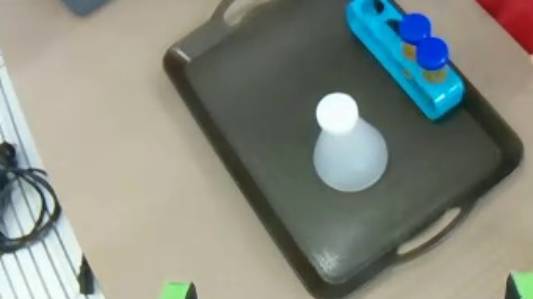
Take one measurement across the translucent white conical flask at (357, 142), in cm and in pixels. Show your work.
Actual size ≈ 7.1 cm
Endpoints: (317, 142), (384, 142)
Size in the image = 384 − 317 = 67 px
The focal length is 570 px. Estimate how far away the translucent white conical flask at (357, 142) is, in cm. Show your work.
Depth = focal length × actual size ÷ size in the image = 570 × 7.1 ÷ 67 = 60.4 cm
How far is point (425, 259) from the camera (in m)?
0.610
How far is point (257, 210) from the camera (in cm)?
61.9
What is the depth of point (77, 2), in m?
0.759
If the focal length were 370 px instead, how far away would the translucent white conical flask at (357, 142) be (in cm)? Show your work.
Depth = focal length × actual size ÷ size in the image = 370 × 7.1 ÷ 67 = 39.2 cm
